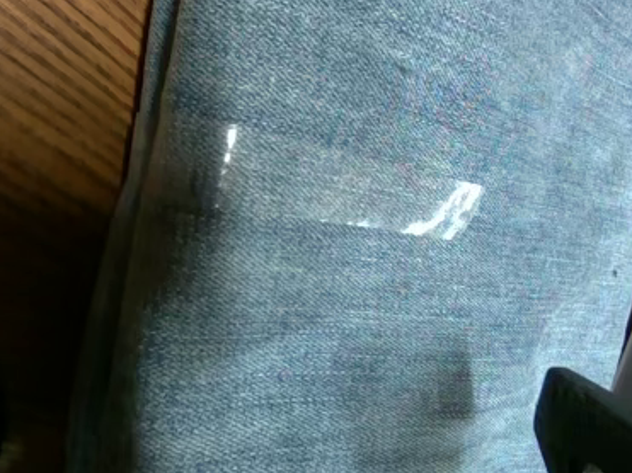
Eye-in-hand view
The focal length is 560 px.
[request] left or right of the jaws: the denim near (377, 233)
[reply] right
[request] Seen from my wrist camera, is the denim near (377, 233) above or below my line, and how far?
[reply] up: 2.3 centimetres
[request] How far must the end effector move forward until its tips are level with the denim near (377, 233)?
[reply] around 1.6 centimetres
